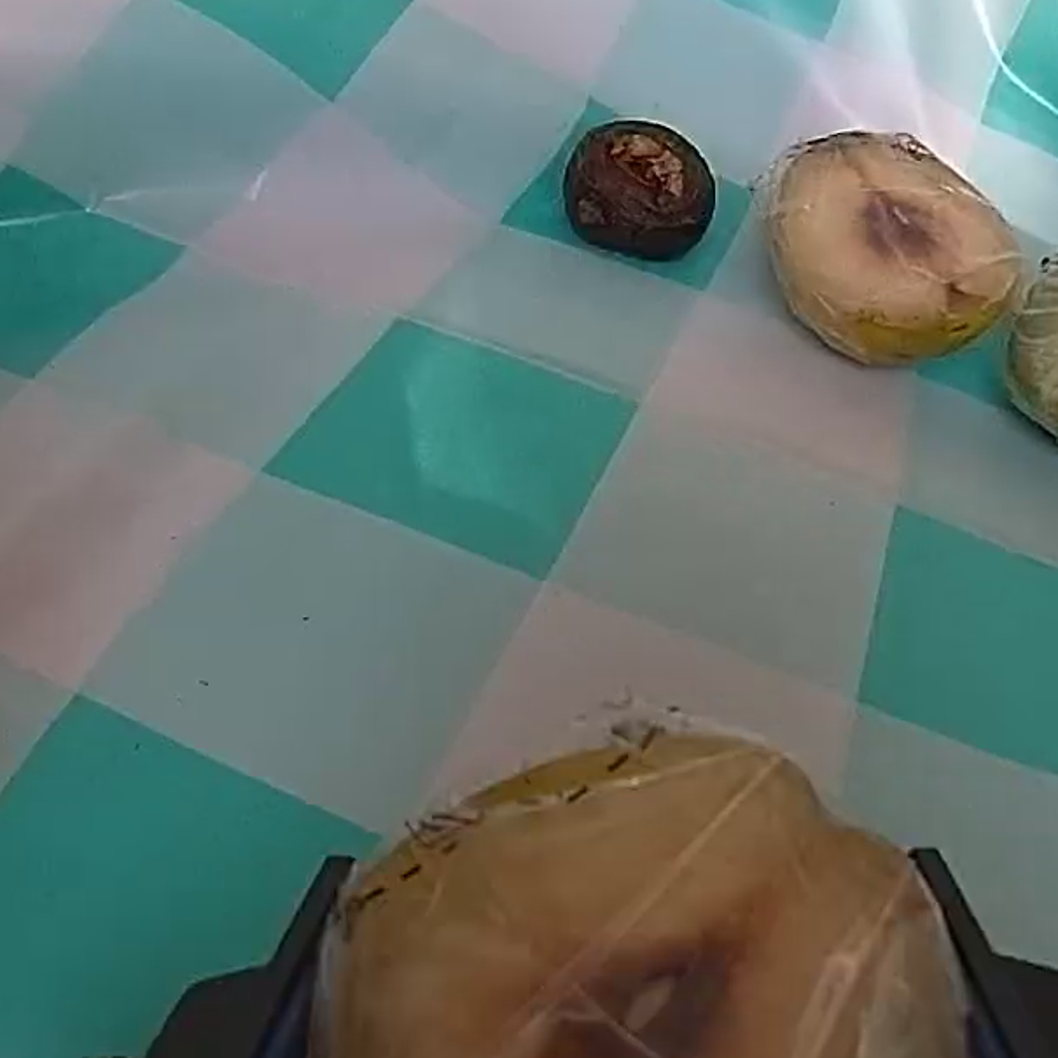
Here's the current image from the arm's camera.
[INFO] object width the dark round fruit at pixel (x=637, y=184) (meters): 0.038
[INFO] viewer distance to the dark round fruit at pixel (x=637, y=184) (meters): 0.253
